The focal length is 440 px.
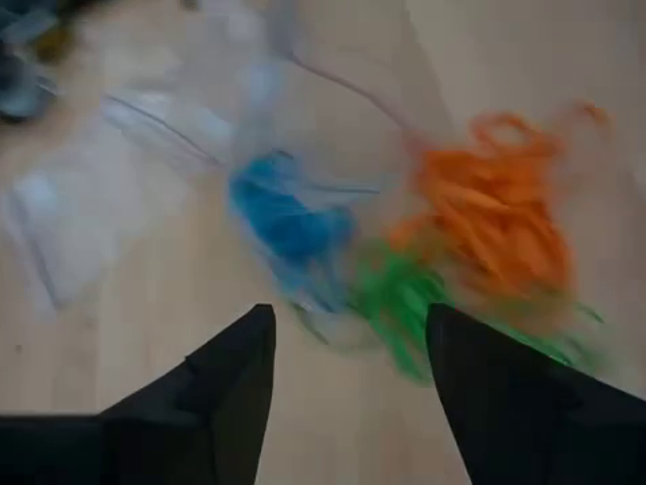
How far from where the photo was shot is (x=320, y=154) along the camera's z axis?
1.108 feet

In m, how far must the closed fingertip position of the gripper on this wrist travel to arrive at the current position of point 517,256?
0.170

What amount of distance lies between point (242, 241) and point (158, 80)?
0.221 metres

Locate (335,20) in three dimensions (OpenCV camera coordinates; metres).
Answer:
(0.011, -0.199, 0.391)

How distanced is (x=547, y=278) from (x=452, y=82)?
0.540 feet

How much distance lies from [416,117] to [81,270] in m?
0.301

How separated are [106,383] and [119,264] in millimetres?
95

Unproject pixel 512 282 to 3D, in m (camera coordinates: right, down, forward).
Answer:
(0.106, 0.022, 0.245)

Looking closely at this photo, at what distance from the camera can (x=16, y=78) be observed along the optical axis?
1.512 ft

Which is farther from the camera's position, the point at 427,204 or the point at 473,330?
the point at 427,204

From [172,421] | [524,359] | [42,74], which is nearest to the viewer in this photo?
[172,421]

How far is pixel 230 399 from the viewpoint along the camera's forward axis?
6.7cm

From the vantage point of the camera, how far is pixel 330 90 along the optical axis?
36.0 centimetres

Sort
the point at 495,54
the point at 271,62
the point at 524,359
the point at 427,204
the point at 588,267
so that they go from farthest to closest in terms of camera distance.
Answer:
the point at 271,62
the point at 495,54
the point at 427,204
the point at 588,267
the point at 524,359

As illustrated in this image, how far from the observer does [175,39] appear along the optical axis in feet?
1.484

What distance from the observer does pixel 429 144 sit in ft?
1.023

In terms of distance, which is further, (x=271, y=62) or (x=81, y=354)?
(x=271, y=62)

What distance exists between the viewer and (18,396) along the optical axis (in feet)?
1.092

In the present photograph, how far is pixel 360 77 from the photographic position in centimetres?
35.7

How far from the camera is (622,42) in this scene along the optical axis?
0.299 m

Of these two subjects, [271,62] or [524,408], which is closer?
[524,408]

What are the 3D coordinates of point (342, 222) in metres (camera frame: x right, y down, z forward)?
(0.013, -0.014, 0.307)

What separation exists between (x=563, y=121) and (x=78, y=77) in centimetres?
48.3

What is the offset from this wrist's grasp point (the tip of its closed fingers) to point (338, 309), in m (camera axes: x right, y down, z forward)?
(0.001, 0.023, 0.174)

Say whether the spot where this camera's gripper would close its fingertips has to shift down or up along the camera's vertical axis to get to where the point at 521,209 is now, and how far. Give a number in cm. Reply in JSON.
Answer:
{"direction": "up", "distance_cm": 3.9}

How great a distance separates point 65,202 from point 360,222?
0.946ft

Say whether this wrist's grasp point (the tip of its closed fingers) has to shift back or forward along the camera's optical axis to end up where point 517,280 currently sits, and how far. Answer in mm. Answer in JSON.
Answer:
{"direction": "forward", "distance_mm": 135}
